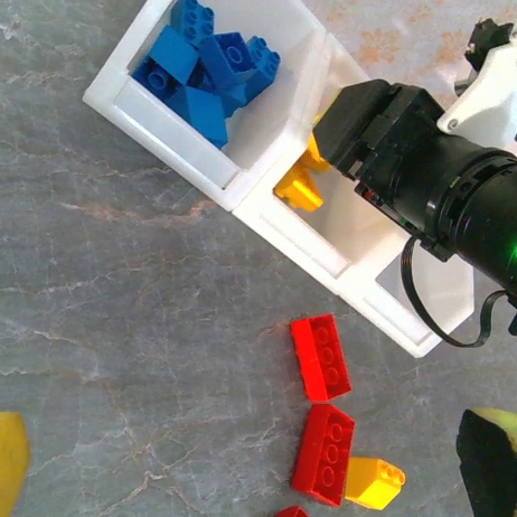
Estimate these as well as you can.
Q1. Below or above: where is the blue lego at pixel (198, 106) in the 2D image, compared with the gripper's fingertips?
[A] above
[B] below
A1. A

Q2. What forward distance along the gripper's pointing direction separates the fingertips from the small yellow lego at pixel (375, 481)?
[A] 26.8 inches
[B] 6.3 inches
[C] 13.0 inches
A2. B

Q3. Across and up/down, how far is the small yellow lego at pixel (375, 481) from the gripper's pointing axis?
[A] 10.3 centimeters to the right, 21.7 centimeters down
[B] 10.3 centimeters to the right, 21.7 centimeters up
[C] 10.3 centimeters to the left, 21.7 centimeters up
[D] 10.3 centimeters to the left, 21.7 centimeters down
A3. A

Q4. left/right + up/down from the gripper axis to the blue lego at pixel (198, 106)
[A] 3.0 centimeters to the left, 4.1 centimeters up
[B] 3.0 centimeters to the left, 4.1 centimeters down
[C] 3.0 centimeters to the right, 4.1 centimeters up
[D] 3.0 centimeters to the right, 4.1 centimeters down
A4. A

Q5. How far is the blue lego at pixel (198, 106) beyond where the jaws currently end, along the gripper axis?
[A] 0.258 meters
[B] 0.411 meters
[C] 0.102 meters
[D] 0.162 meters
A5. A

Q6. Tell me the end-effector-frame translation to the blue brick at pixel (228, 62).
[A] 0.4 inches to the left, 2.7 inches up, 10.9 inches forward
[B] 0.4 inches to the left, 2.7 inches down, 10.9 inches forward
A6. A

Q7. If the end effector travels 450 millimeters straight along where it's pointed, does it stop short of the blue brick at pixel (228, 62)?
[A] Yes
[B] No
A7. B

